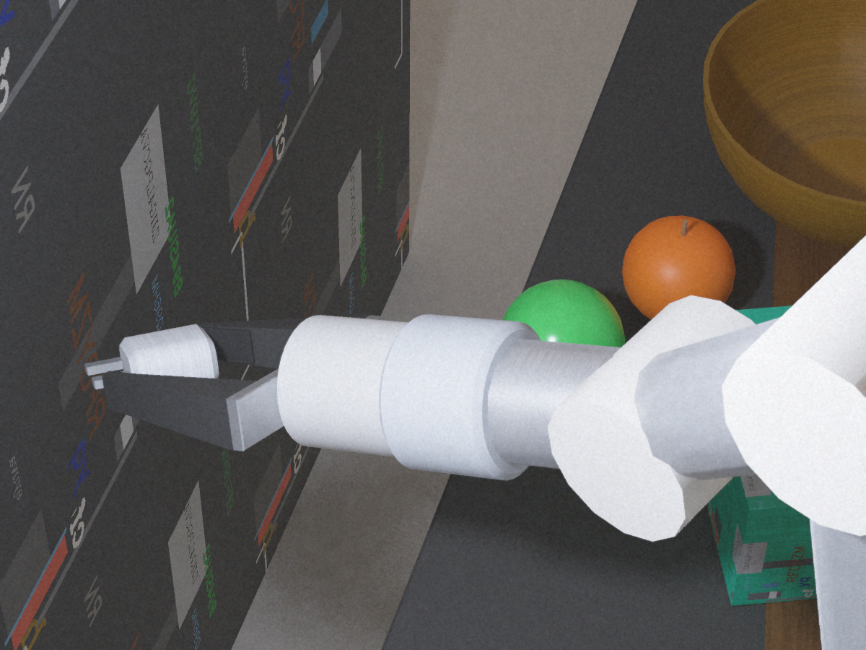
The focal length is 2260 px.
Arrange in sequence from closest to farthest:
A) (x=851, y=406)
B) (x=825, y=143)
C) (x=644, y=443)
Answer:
(x=851, y=406), (x=644, y=443), (x=825, y=143)

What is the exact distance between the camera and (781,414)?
676 millimetres

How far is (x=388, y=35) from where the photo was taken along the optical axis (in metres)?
1.872

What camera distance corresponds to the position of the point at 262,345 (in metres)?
1.043

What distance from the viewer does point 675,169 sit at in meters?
1.324

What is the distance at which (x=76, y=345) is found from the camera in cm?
132.3

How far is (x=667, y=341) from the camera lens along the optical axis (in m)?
0.885

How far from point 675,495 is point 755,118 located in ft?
1.658

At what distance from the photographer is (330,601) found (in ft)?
6.147

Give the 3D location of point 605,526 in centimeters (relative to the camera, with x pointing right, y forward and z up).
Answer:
(8.7, 114.9, -10.2)

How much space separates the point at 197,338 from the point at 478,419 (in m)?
0.174

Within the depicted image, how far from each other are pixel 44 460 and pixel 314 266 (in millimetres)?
528

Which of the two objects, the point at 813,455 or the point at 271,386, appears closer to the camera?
the point at 813,455

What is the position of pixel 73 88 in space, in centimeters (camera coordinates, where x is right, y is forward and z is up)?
(-19.5, 122.6, 12.8)

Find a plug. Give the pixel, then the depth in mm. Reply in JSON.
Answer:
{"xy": [162, 355], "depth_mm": 1020}

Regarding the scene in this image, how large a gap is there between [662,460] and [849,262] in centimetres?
18.0

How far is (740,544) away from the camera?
1082 mm

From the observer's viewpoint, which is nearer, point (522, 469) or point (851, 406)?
point (851, 406)
